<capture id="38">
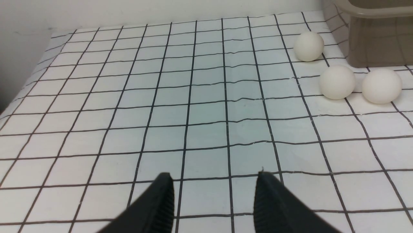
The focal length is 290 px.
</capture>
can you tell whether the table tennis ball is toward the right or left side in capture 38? Right.
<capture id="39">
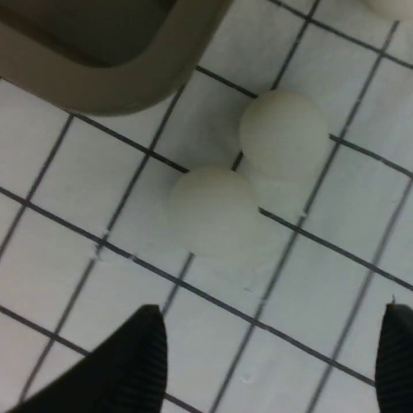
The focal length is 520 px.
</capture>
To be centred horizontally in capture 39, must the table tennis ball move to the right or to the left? Left.
